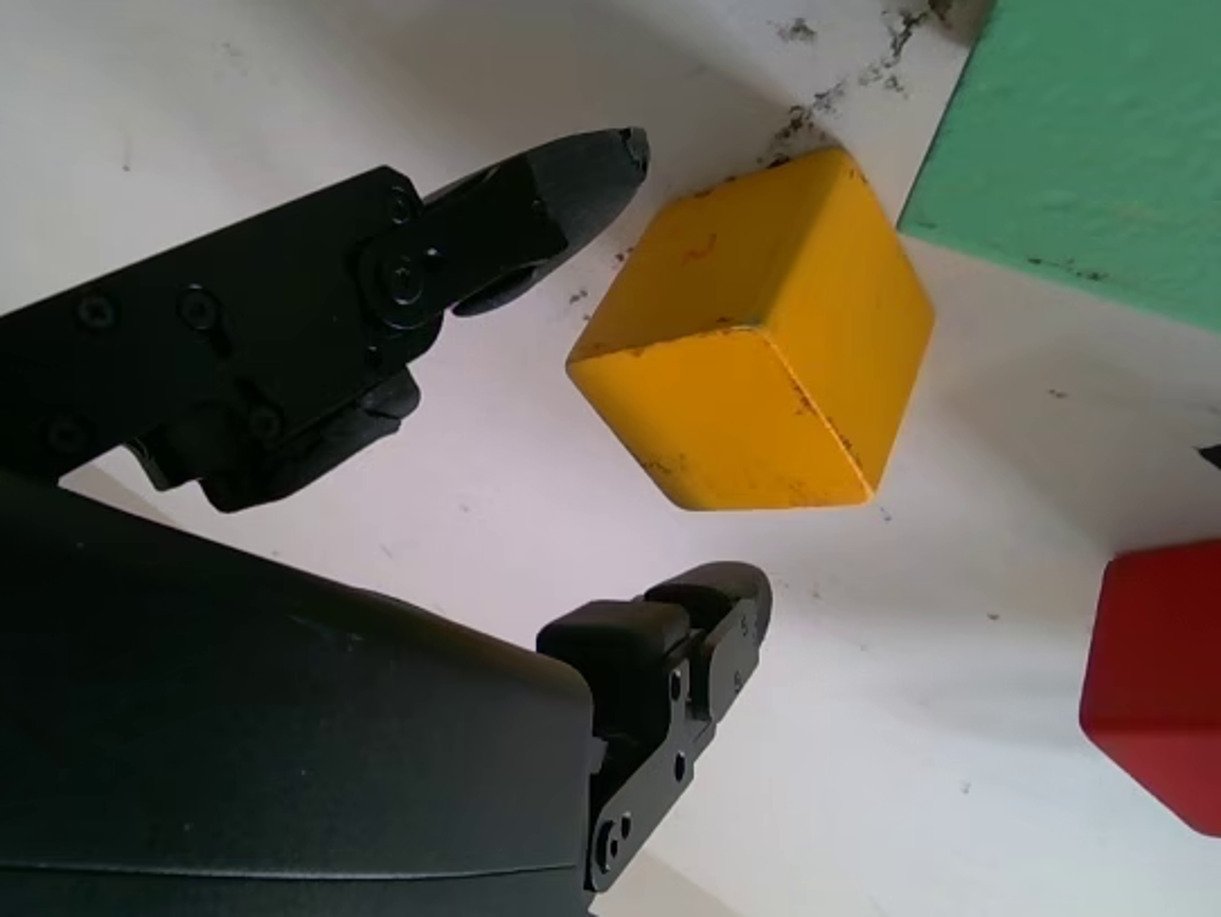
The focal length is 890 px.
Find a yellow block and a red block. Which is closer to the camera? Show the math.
Yellow block: pixel (749, 357), depth ≈ 14.9 cm
Red block: pixel (1154, 677), depth ≈ 18.0 cm
Compare the depths: 14.9 < 18.0
Answer: yellow block
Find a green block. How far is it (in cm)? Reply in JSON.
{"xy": [1073, 165], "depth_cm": 10.4}
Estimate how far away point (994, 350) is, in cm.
18.5
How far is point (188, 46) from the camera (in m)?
0.246
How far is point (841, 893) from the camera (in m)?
0.473
